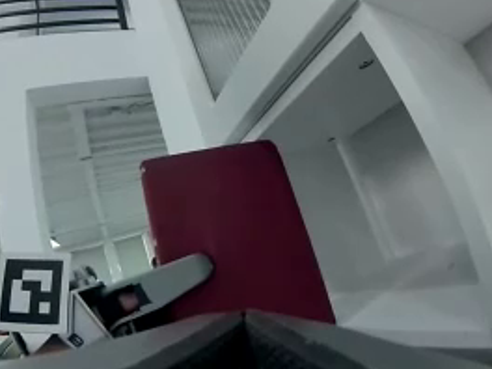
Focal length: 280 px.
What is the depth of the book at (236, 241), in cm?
29.1
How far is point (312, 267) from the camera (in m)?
0.286
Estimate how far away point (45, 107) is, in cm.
157.4
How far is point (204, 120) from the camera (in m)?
0.414
